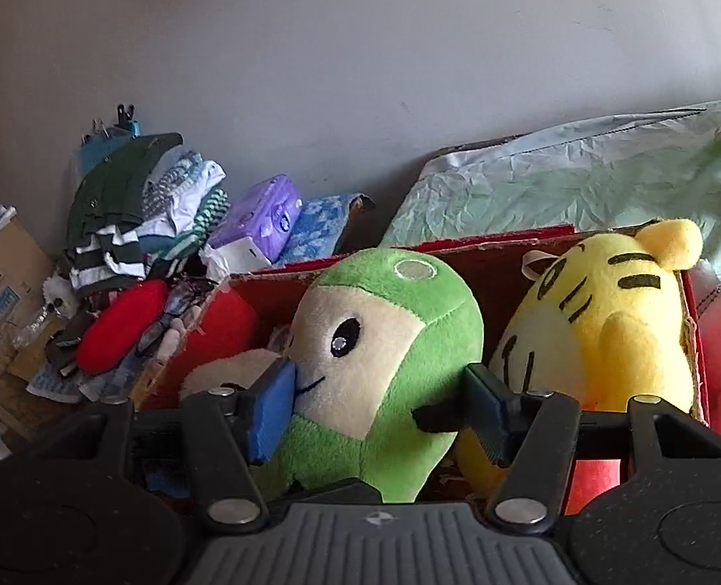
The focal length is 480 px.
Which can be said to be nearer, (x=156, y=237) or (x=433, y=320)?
(x=433, y=320)

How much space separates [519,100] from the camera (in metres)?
0.57

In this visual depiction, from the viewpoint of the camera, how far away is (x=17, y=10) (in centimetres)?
78.1

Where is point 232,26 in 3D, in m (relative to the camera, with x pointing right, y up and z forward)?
(-0.199, 0.399, 0.649)

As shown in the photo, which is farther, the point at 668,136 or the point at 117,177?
the point at 117,177

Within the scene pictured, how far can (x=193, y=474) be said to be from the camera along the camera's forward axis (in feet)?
0.22

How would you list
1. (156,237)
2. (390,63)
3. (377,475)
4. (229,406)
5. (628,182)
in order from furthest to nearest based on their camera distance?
(156,237)
(390,63)
(628,182)
(377,475)
(229,406)

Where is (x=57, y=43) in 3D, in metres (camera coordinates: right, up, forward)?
(-0.664, 0.516, 0.808)

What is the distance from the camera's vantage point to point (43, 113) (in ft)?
3.24

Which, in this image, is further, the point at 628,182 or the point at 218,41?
the point at 218,41

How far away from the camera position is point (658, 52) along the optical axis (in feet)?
1.47

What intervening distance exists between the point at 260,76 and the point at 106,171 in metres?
0.29

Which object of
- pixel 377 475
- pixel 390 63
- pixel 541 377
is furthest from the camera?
pixel 390 63

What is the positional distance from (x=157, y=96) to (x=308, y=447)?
86.9 centimetres

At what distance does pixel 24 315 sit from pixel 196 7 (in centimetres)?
81.3

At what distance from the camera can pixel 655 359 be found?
0.418 ft

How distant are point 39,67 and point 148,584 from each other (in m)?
1.24

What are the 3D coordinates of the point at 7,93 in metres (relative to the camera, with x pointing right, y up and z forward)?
(-0.978, 0.514, 1.003)

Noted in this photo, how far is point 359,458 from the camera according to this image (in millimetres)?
125

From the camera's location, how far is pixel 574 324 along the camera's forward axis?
6.41 inches

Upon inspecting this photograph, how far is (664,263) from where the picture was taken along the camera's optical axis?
157 mm

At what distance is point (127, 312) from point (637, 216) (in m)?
0.62

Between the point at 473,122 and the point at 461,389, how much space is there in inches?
22.32
